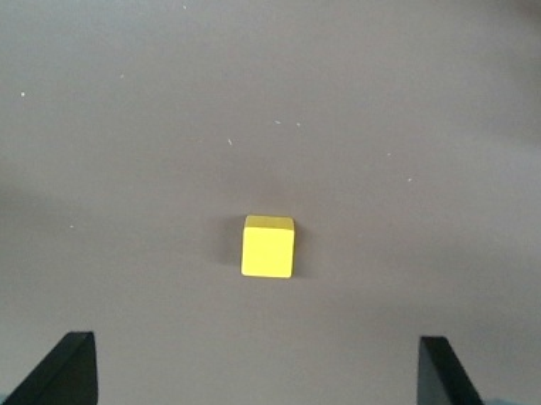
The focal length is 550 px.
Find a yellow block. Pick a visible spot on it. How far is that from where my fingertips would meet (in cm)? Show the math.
Where the fingertips would meet: at (262, 350), depth ≈ 16.4 cm
Yellow block: at (267, 246), depth ≈ 54.1 cm
Forward = object depth − fingertip depth = 54.1 − 16.4 = 37.7 cm
Right of the fingertips ≈ -2.0 cm
Down from the fingertips ≈ 3.5 cm
Straight-line distance = √(forward² + right² + down²) = √(37.7² + (-2.0)² + 3.5²) = 37.9 cm
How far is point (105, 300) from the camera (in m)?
0.60
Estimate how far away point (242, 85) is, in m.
0.56
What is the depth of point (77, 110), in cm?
56.5
